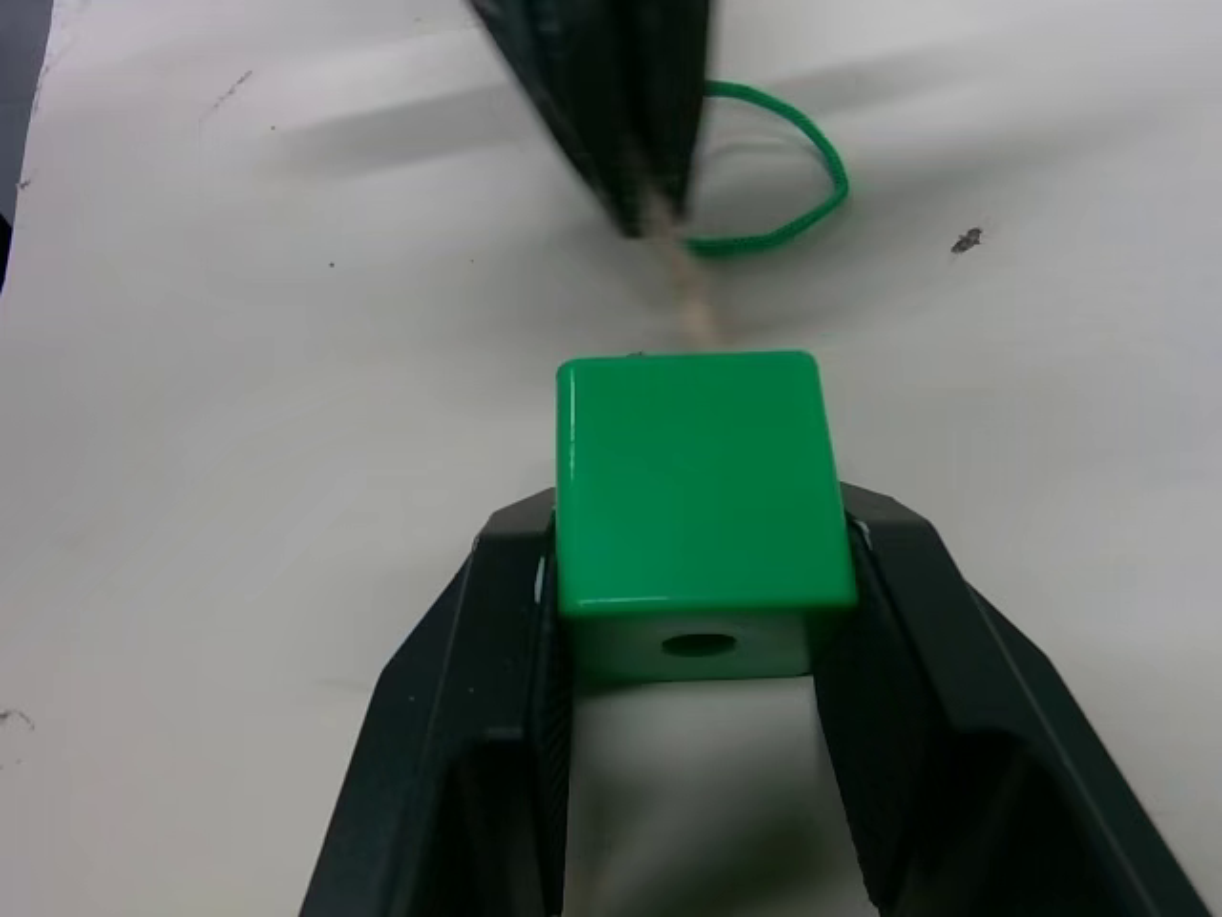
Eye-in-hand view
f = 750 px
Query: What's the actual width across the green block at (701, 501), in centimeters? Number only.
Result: 2.6
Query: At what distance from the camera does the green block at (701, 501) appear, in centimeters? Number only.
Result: 6.8
